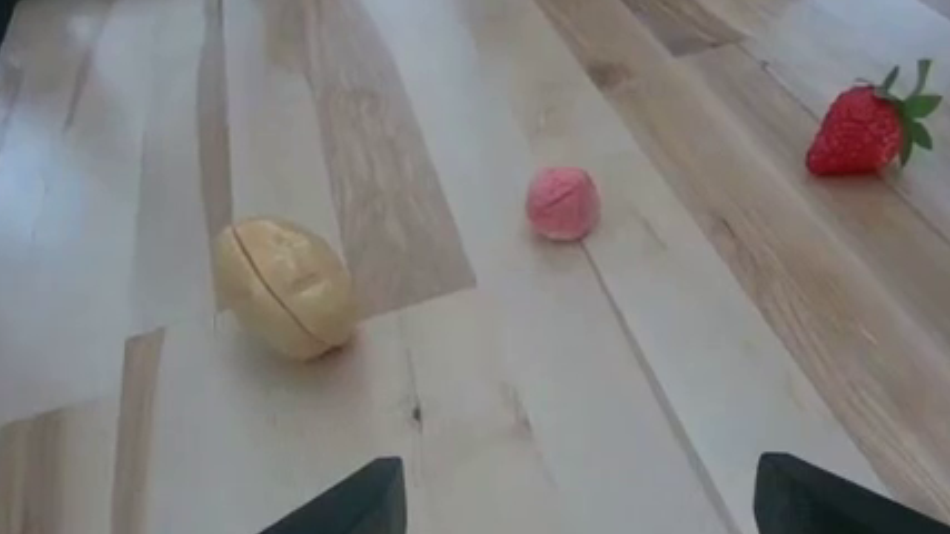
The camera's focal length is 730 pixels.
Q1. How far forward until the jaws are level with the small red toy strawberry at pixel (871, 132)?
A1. 18.8 centimetres.

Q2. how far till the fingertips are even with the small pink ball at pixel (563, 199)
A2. 17.9 centimetres.

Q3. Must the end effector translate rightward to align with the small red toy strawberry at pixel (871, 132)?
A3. Yes.

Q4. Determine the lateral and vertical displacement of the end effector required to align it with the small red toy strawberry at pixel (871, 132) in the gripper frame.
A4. 12.4 centimetres to the right / 4.1 centimetres up.

